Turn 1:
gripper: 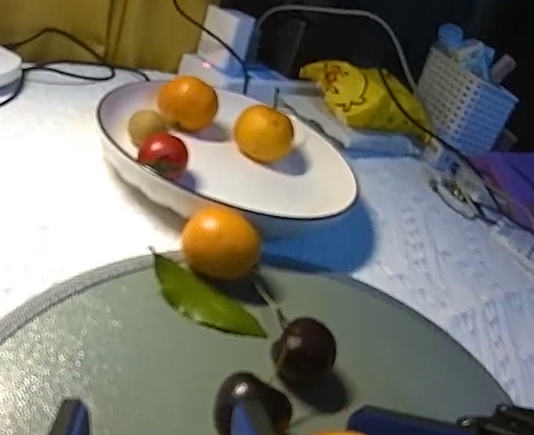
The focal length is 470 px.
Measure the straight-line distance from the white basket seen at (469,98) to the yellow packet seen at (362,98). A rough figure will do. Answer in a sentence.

Taking depth into account, the white basket seen at (469,98) and the yellow packet seen at (362,98) are 16 cm apart.

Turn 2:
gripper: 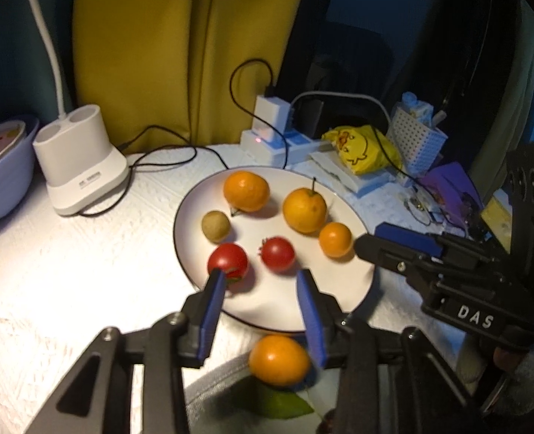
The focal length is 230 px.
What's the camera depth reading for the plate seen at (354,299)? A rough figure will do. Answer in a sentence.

The picture puts the plate seen at (354,299) at a depth of 16 cm.

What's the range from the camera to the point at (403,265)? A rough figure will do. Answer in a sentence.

The distance from the camera to the point at (403,265) comes out to 12 cm.

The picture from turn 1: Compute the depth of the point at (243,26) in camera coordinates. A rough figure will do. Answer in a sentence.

From where the picture was taken, the point at (243,26) is about 42 cm away.

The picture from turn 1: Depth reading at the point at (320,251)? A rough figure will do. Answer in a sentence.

In camera coordinates, the point at (320,251) has a depth of 29 cm.

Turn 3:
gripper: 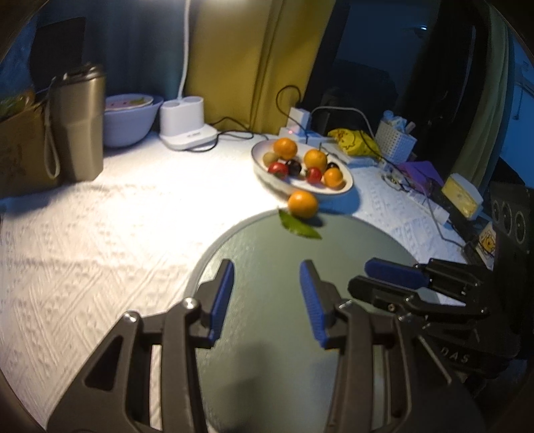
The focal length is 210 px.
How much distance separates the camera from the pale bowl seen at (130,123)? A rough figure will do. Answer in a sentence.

In camera coordinates, the pale bowl seen at (130,123) has a depth of 26 cm.

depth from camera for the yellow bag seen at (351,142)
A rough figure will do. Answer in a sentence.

Seen from the camera, the yellow bag seen at (351,142) lies at a depth of 43 cm.

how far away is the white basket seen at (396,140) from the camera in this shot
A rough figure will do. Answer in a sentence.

Measured from the camera, the white basket seen at (396,140) is 45 cm away.

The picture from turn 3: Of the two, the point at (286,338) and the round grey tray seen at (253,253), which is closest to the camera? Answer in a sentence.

Between the point at (286,338) and the round grey tray seen at (253,253), the one closer to the camera is the point at (286,338).

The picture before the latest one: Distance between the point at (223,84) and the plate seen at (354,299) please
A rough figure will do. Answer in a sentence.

The point at (223,84) and the plate seen at (354,299) are 28 cm apart.

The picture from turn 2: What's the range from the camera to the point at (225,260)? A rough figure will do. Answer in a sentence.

Relative to the camera, the point at (225,260) sits at a depth of 16 cm.

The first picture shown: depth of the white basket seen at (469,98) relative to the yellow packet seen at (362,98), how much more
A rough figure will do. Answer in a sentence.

The additional distance from the camera to the white basket seen at (469,98), beyond the yellow packet seen at (362,98), is 7 cm.

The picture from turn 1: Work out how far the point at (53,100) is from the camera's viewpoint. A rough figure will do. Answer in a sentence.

The picture puts the point at (53,100) at a depth of 33 cm.

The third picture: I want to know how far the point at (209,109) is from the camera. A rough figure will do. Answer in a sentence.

From the lens, the point at (209,109) is about 39 cm away.

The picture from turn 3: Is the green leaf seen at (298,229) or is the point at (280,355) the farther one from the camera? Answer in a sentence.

Of the green leaf seen at (298,229) and the point at (280,355), the more distant from the viewpoint is the green leaf seen at (298,229).

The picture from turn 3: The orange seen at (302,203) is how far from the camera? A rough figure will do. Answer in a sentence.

The orange seen at (302,203) sits 24 cm from the camera.

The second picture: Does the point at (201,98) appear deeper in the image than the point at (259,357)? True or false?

True

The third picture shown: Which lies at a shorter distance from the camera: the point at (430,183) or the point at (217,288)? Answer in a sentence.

Looking at the point at (430,183) and the point at (217,288), what sits nearer the lens is the point at (217,288).

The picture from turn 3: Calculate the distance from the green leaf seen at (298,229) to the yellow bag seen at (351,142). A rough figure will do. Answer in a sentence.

The straight-line distance between the green leaf seen at (298,229) and the yellow bag seen at (351,142) is 31 cm.

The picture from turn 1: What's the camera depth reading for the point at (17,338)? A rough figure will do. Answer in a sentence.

The camera depth at the point at (17,338) is 16 cm.

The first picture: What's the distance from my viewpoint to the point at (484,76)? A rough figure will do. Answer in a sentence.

The point at (484,76) appears at a camera distance of 53 cm.

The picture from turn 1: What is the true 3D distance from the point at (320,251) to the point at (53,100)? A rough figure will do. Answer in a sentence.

The point at (320,251) and the point at (53,100) are 23 cm apart.

